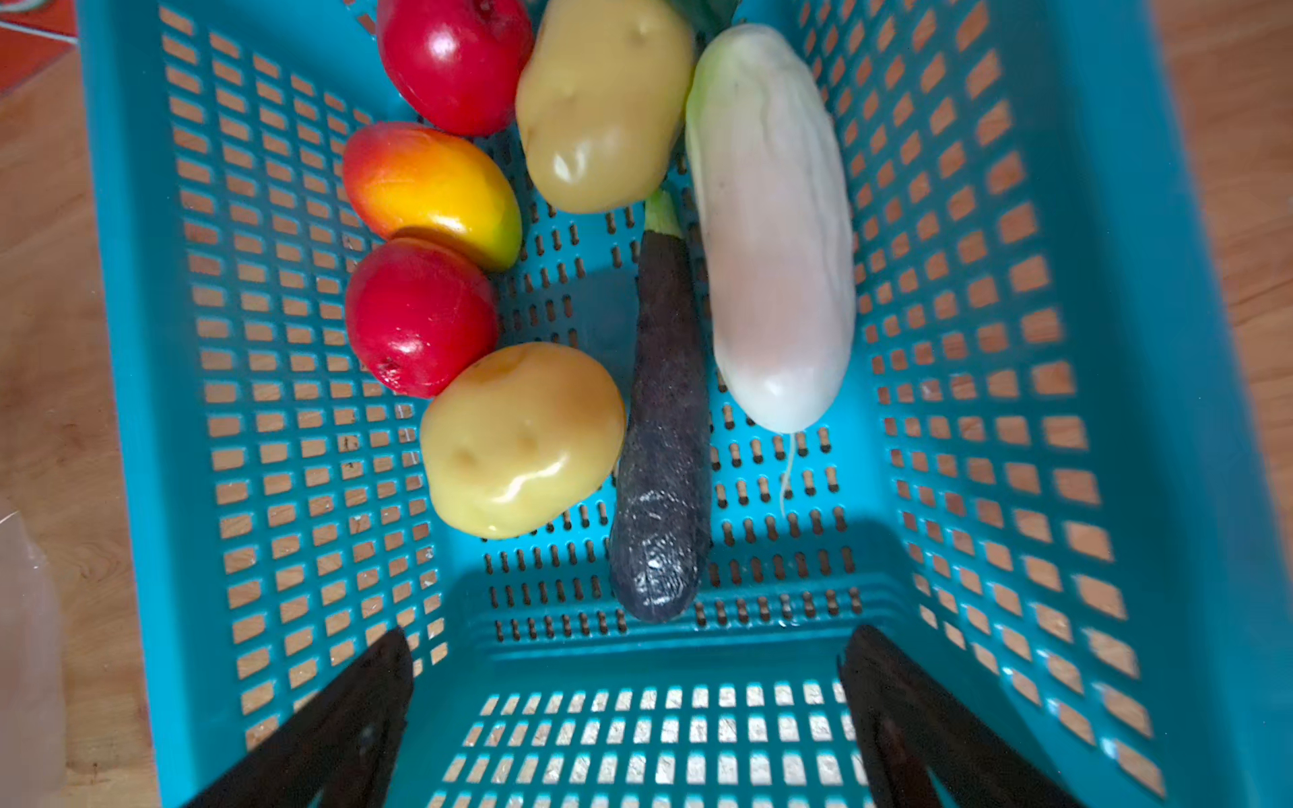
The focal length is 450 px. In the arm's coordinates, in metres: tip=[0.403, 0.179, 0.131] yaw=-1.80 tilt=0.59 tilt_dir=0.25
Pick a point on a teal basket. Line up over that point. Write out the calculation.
Teal basket: at (1030, 506)
Going straight down, the gripper lands at: (684, 548)
Gap right in the image ≈ 0.089 m
Gap up in the image ≈ 0.024 m
Image right, in the arm's axes = (cos(yaw), sin(yaw)) = (cos(-1.80), sin(-1.80)) = (-0.227, -0.974)
Image up, in the arm's axes = (-sin(yaw), cos(yaw)) = (0.974, -0.227)
Move = gap right × image right + gap up × image up = 0.089 × (-0.227, -0.974) + 0.024 × (0.974, -0.227) = (0.003, -0.092) m
Goal = tip + move = (0.403, 0.179) + (0.003, -0.092) = (0.406, 0.087) m
Distance to move = √(0.003² + (-0.092)²) = 0.092 m
Lined up to begin with (within 0.02 m)? 0.092 ≥ 0.02, so no
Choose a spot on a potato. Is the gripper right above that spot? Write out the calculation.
Potato: at (608, 71)
Going straight down, the gripper lands at: (684, 548)
Gap right in the image ≈ -0.021 m
Gap up in the image ≈ 0.156 m
Image right, in the arm's axes = (cos(yaw), sin(yaw)) = (cos(-1.80), sin(-1.80)) = (-0.227, -0.974)
Image up, in the arm's axes = (-sin(yaw), cos(yaw)) = (0.974, -0.227)
Move = gap right × image right + gap up × image up = -0.021 × (-0.227, -0.974) + 0.156 × (0.974, -0.227) = (0.157, -0.015) m
Goal = tip + move = (0.403, 0.179) + (0.157, -0.015) = (0.560, 0.164) m
Distance to move = √(0.157² + (-0.015)²) = 0.158 m
Lined up (within 0.02 m)? 0.158 ≥ 0.02, so no
